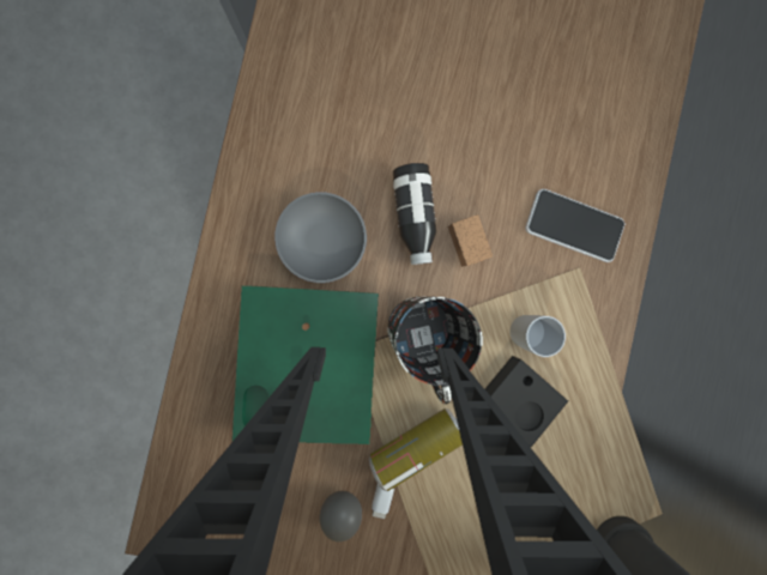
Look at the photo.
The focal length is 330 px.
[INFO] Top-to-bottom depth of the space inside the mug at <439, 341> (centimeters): 13 cm
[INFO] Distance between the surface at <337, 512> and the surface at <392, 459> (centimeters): 10 cm
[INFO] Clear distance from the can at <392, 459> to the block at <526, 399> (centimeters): 4 cm
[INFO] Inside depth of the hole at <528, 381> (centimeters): 2 cm
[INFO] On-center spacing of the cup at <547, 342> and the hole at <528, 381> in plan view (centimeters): 7 cm
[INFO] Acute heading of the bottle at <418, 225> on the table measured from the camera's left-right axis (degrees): 83°
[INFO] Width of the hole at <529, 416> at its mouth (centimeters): 4 cm
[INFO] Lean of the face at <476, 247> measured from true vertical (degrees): 90°
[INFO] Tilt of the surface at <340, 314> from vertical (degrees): 90°
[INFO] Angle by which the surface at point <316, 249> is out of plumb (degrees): 90°
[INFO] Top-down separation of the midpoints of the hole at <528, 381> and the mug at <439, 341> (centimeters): 17 cm
